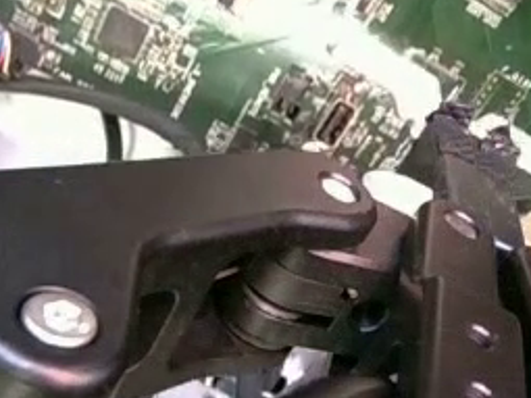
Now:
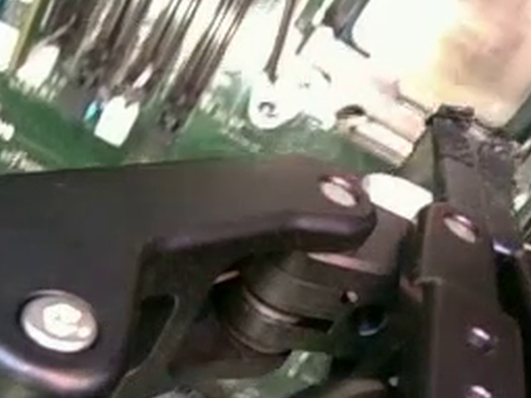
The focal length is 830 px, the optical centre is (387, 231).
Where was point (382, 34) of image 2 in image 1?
out of view
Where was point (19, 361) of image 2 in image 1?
on the gripper
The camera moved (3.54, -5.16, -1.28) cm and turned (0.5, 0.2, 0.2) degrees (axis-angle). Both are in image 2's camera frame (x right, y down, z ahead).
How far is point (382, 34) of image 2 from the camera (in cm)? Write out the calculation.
Same point in image 1: out of view, so can't triangulate
Depth ≈ 18.5 cm
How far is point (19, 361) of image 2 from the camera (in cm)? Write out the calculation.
Same point in image 1: it moves with the camera, so can't triangulate
Depth ≈ 6.5 cm
